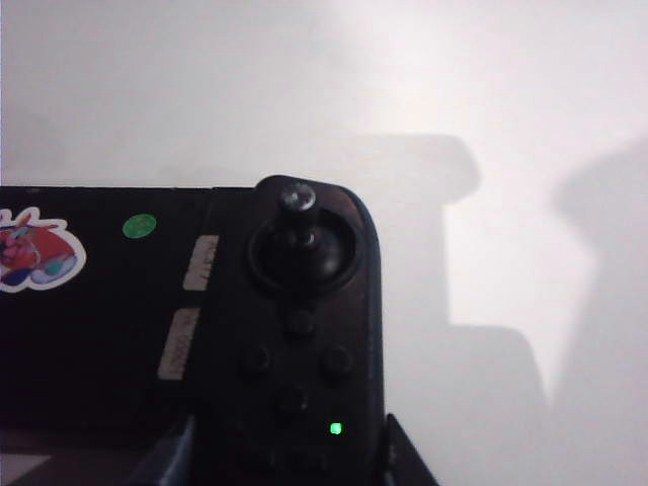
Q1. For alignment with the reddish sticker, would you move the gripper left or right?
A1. Left.

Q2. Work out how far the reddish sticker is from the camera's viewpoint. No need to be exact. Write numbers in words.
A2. Five inches.

